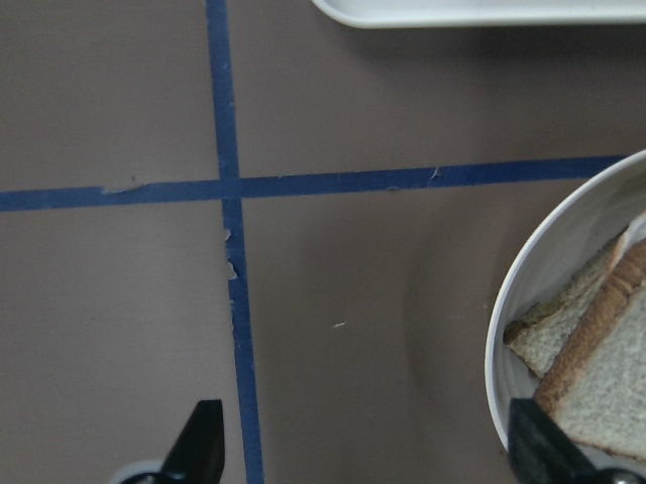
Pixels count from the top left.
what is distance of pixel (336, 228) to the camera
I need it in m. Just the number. 0.234
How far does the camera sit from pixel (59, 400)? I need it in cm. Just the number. 25.7
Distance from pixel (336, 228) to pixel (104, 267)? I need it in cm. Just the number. 12.1
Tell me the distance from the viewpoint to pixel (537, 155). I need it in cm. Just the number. 22.4
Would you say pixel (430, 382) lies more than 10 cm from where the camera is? yep
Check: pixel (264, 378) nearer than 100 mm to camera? nope
